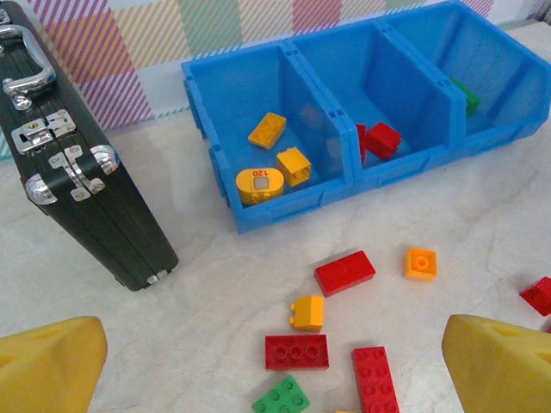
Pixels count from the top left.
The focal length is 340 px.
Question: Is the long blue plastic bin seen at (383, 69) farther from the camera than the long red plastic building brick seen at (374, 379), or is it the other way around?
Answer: I'd go with the long blue plastic bin.

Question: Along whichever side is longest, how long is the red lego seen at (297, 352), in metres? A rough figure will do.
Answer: It's about 0.06 m long.

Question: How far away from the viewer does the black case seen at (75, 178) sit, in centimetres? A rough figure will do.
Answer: 23 cm or so.

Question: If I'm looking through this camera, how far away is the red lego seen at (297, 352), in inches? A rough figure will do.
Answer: Approximately 14 in.

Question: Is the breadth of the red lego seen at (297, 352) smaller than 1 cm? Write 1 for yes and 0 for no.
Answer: 0

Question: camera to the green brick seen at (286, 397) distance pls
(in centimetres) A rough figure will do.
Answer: Maybe 32 cm.

